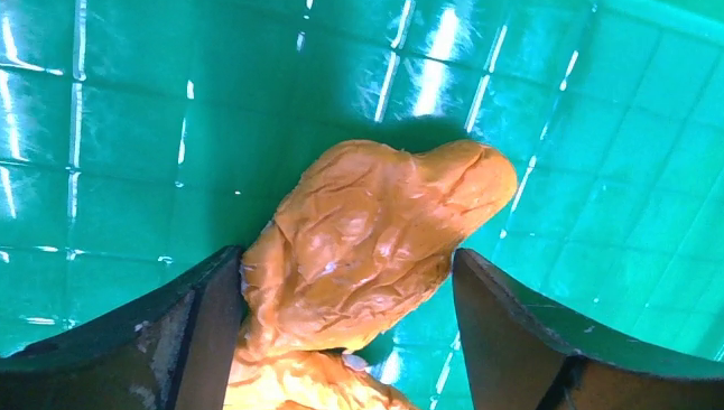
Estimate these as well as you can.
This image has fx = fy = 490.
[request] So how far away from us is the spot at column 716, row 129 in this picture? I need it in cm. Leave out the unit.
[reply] 17.7
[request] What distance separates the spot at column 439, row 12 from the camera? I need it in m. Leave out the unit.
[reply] 0.135
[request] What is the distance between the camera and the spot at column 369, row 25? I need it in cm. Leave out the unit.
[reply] 13.1
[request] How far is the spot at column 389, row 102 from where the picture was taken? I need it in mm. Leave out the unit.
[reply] 142
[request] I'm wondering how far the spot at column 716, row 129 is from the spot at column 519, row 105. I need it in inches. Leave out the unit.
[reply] 3.2
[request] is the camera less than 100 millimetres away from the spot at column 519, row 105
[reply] No
